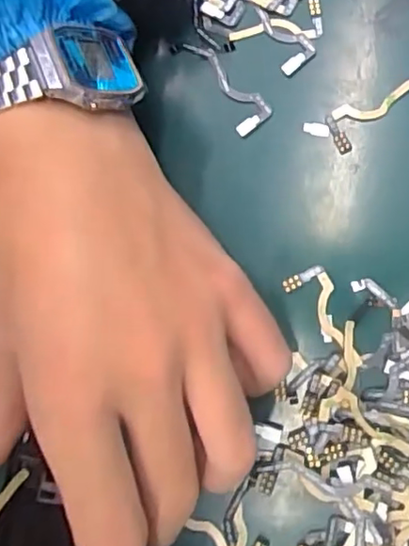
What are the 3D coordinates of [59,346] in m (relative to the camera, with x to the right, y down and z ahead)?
(-0.041, 0.020, 0.194)

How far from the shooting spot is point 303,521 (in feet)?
0.81

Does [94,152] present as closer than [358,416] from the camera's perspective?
Yes

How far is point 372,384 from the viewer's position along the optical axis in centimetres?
23.7

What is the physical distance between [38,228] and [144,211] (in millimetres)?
34

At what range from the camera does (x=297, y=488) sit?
244 mm

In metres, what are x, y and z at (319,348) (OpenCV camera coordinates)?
(0.047, 0.029, 0.243)

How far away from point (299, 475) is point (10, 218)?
0.14 meters

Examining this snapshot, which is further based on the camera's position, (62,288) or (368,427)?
(368,427)

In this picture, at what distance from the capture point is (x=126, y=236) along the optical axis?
20.4cm

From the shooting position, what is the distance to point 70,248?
0.20 meters

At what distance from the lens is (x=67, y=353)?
193 millimetres

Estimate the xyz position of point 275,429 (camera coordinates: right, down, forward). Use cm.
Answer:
(3.0, 5.9, 24.6)

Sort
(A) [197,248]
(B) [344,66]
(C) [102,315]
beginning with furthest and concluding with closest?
(B) [344,66] → (A) [197,248] → (C) [102,315]

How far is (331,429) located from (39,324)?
0.12 m

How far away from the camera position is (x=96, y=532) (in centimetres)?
19.7

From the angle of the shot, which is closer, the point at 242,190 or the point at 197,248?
the point at 197,248

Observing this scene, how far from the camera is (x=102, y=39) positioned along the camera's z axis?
0.712ft

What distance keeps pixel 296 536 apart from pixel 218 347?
3.52 inches

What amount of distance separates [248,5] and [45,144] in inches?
4.39

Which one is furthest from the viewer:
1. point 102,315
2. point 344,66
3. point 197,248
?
point 344,66

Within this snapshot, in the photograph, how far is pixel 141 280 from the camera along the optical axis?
0.20 metres

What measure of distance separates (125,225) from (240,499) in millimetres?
118
